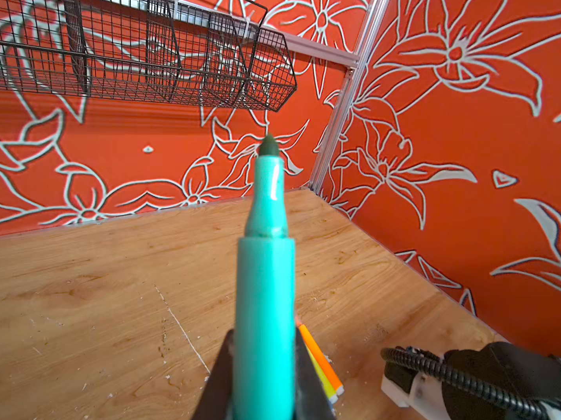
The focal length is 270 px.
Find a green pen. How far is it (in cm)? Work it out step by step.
Position in the image: (265, 314)
Edges: (237, 285), (294, 286)
Size in the image = √((294 − 237)² + (286 − 285)²) = 57 px
Real size ≈ 1.3 cm
Distance from the camera = focal length × real size / size in the image = 270 × 1.3 / 57 = 6.2 cm
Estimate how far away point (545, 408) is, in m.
0.167
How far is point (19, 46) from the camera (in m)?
0.307
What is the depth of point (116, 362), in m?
0.340
